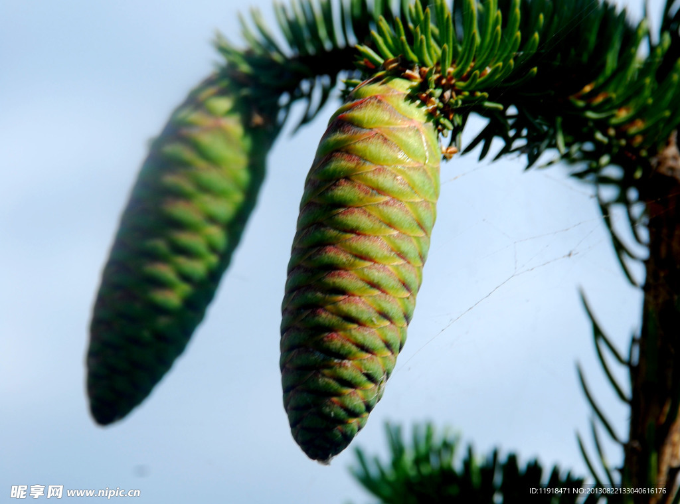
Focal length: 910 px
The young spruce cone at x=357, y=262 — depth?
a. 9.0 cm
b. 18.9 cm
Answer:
b
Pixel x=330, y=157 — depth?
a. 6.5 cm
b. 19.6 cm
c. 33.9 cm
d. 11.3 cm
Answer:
b
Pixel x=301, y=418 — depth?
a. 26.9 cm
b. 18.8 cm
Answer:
b
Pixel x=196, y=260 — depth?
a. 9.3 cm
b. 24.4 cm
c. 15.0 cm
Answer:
b
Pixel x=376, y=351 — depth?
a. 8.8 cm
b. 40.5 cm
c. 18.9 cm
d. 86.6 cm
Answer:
c
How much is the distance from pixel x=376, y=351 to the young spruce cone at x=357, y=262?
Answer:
1.9 cm
